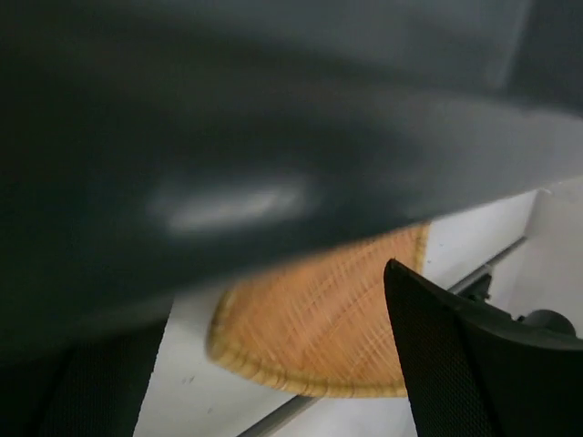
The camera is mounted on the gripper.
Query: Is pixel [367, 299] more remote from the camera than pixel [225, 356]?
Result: yes
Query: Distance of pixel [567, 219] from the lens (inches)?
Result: Pixel [567, 219] appears at a camera distance of 25.9 inches.
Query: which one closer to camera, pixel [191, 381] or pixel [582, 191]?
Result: Measured from the camera, the closer of pixel [191, 381] and pixel [582, 191] is pixel [191, 381].
